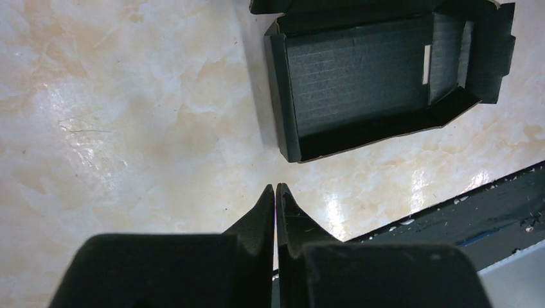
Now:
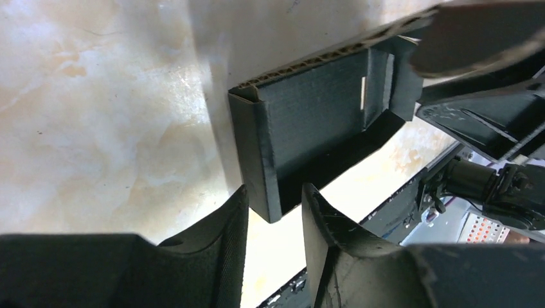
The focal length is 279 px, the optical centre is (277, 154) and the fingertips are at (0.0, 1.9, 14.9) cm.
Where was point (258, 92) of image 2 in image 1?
[279, 29]
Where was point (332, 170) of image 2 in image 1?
[372, 135]
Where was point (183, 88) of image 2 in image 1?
[215, 32]
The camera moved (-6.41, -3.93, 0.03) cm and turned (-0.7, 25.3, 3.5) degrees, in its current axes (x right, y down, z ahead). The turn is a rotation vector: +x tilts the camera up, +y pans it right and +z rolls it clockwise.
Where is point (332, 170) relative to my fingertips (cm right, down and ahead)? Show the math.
Match in image 1: (372, 135)
Lens distortion: small
Corrected for the turn = (372, 135) rotated by (0.7, -25.3, -3.5) degrees = (244, 131)
Shift in x = 244 − 332 = -88 px
Pixels from centre = 244 − 277 = -33 px
Depth = (focal length × move right − pixels from centre × move ahead) / shift = (279 × (-6.41) − (-33) × 0.03) / (-88) = (-1788.39 − (-0.99)) / (-88) = -1787.4 / (-88) = 20.3 cm
Right of the camera = (x − centre x) × depth / focal length = (332 − 277) × 20.3 / 279 = 4.0 cm
Down from the camera = (y − centre y) × depth / focal length = (170 − 154) × 20.3 / 279 = 1.2 cm
Offset = (right, down, depth) − fingertips = (4.0, 1.2, 20.3) − (0.0, 1.9, 14.9) = (4.0, -0.7, 5.4) cm
Between the fingers? no
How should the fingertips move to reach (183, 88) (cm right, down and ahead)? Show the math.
Match in image 1: (215, 32)
Lens distortion: small
Corrected for the turn = (215, 32) rotated by (0.7, -25.3, -3.5) degrees = (49, 7)
Shift in x = 49 − 183 = -134 px
Pixels from centre = 49 − 277 = -228 px
Depth = (focal length × move right − pixels from centre × move ahead) / shift = (279 × (-6.41) − (-228) × 0.03) / (-134) = (-1788.39 − (-6.84)) / (-134) = -1781.55 / (-134) = 13.3 cm
Right of the camera = (x − centre x) × depth / focal length = (183 − 277) × 13.3 / 279 = -4.5 cm
Down from the camera = (y − centre y) × depth / focal length = (88 − 154) × 13.3 / 279 = -3.1 cm
Offset = (right, down, depth) − fingertips = (-4.5, -3.1, 13.3) − (0.0, 1.9, 14.9) = (-4.5, -5.0, -1.6) cm
Between the fingers? no
